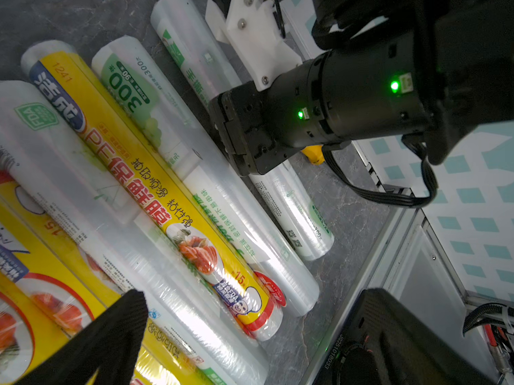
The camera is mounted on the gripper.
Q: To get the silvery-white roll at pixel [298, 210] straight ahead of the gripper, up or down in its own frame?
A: down
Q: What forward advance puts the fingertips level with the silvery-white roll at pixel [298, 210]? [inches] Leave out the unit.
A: 5.9
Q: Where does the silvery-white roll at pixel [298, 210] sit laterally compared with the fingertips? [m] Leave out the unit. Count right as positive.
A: +0.052
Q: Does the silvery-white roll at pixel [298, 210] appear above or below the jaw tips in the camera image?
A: above
